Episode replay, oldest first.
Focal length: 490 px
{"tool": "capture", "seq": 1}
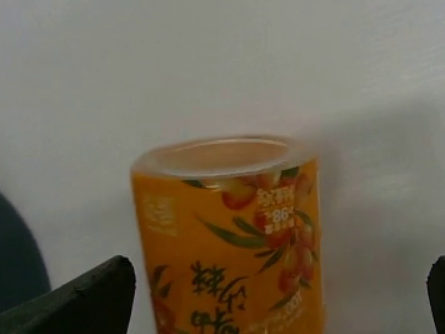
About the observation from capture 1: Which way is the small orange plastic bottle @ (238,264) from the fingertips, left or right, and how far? 1.2 cm to the left.
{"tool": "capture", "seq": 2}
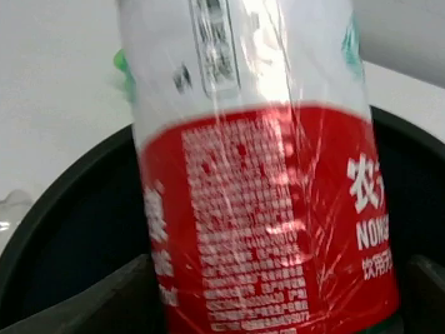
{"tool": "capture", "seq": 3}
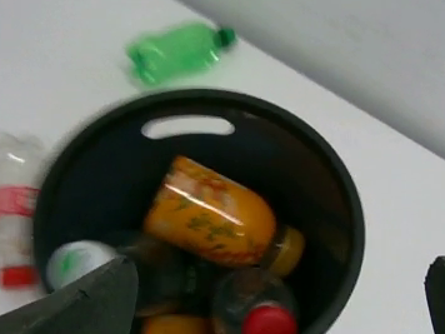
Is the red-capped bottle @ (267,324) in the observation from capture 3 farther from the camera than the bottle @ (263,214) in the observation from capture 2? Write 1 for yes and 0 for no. 1
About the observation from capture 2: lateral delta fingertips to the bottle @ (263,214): 0.3 cm to the left.
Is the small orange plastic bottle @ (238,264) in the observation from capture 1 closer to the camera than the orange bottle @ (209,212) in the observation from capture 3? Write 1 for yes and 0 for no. 1
